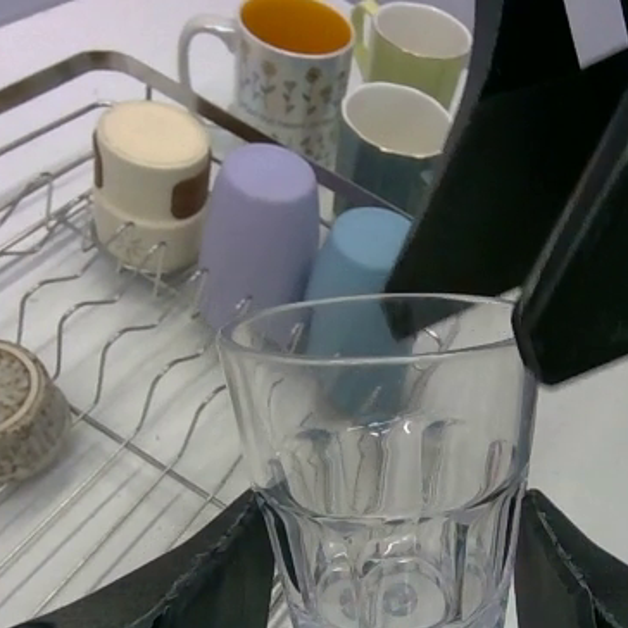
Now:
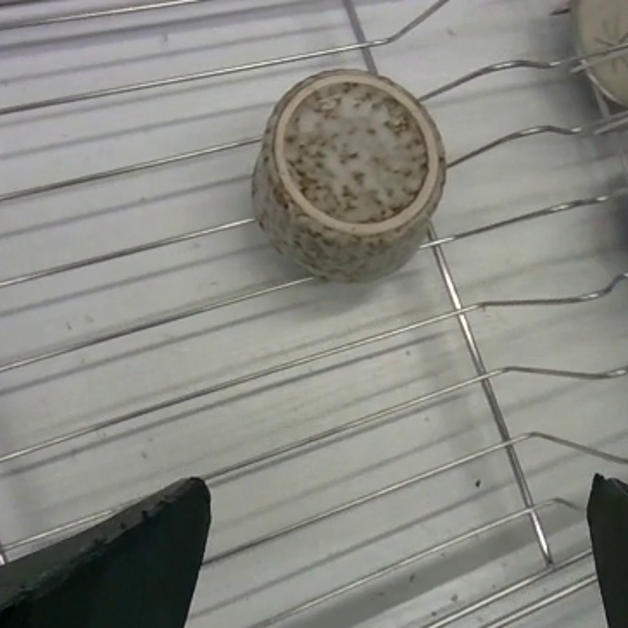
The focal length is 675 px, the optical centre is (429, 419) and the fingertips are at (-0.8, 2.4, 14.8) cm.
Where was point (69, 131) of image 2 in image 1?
out of view
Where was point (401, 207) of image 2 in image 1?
[23, 400]
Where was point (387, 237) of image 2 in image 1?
[23, 421]
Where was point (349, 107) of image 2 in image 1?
out of view
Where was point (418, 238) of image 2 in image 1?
[60, 416]
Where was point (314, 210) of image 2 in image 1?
out of view
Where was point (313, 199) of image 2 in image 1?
out of view
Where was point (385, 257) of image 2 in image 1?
[39, 437]
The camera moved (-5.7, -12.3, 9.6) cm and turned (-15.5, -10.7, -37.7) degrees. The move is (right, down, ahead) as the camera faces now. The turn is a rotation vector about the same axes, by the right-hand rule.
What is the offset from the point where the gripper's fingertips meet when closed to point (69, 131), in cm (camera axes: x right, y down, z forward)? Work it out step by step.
Match in image 1: out of view, so can't triangulate
Depth ~ 27.3 cm
Right of the camera ~ -14.8 cm
Down from the camera ~ -11.8 cm
From the fingertips = (right, down, depth) - fingertips = (-14.8, -11.8, 27.3) - (-0.8, 2.4, 14.8) = (-14.0, -14.2, 12.5) cm
Would the fingertips close on that exact spot? no
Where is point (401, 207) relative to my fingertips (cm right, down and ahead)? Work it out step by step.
Match in image 1: (23, 400)
Lens distortion: small
With the camera's turn undone = (23, 400) rotated by (15.5, 10.7, 37.7) degrees = (296, 21)
Shift in y = 21 - 207 = -186 px
Pixels from centre = 21 - 419 = -398 px
Depth = (focal length * move down - pixels from centre * move ahead) / shift = (675 * (-12.3) - (-398) * 9.6) / (-186) = (-8302.5 - (-3820.8)) / (-186) = -4481.7 / (-186) = 24.1 cm
Right of the camera = (x - centre x) * depth / focal length = (401 - 429) * 24.1 / 675 = -1.0 cm
Down from the camera = (y - centre y) * depth / focal length = (207 - 419) * 24.1 / 675 = -7.6 cm
From the fingertips = (right, down, depth) - fingertips = (-1.0, -7.6, 24.1) - (-0.8, 2.4, 14.8) = (-0.2, -10.0, 9.3) cm
Would the fingertips close on that exact spot? no
